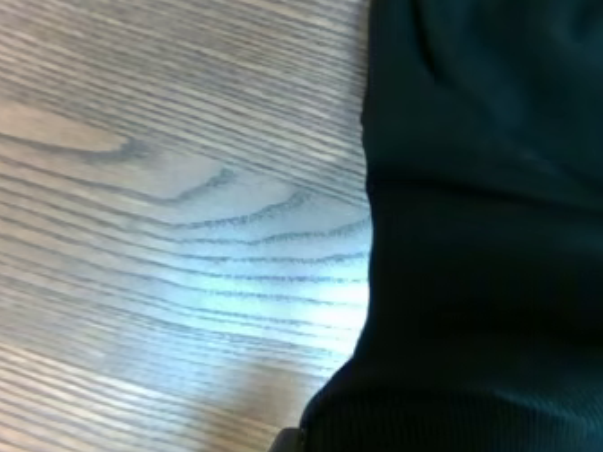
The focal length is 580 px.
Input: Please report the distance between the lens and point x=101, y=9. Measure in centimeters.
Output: It's about 21.5 centimeters away.
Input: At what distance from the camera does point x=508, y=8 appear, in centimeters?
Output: That's 19.9 centimeters.
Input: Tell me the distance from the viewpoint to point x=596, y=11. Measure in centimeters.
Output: 19.5 centimeters or so.
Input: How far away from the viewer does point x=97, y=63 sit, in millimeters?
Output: That's 223 millimeters.
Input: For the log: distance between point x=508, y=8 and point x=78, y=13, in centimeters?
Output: 15.3 centimeters
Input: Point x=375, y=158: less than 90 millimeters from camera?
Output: Nope
